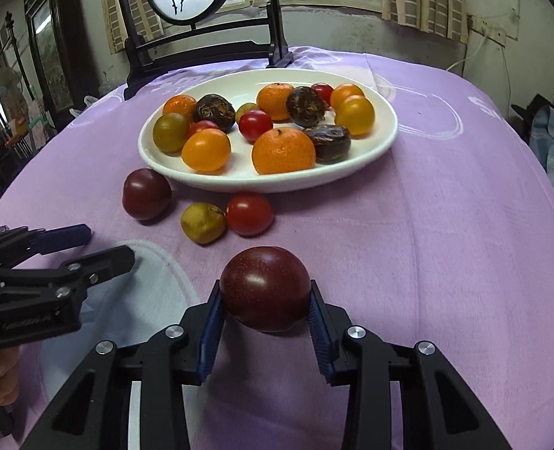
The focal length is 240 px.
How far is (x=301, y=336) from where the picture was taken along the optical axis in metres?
0.12

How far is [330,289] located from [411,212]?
8.7 cm

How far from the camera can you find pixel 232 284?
102 millimetres

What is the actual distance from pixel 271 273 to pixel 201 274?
6.2 centimetres

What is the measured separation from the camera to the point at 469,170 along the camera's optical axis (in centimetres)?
17.7

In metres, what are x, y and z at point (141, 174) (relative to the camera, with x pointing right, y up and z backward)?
(-0.098, 0.037, -0.154)

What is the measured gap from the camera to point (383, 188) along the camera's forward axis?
176 mm

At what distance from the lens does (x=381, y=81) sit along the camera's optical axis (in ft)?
1.00

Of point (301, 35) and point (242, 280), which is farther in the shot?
point (301, 35)

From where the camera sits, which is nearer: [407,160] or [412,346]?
[412,346]

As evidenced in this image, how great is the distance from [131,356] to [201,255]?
91mm

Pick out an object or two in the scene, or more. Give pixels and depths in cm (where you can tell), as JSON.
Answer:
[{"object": "dark plum", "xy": [265, 288], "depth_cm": 9.7}, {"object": "white plate", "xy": [378, 143]}]

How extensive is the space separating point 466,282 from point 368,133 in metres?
0.16

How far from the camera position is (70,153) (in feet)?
0.91

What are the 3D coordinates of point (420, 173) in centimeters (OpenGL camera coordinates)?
(12.6, 4.5, -18.1)

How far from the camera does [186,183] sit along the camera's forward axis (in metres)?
0.15

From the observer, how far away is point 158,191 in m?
0.15

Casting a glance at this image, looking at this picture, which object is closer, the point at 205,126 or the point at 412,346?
the point at 412,346
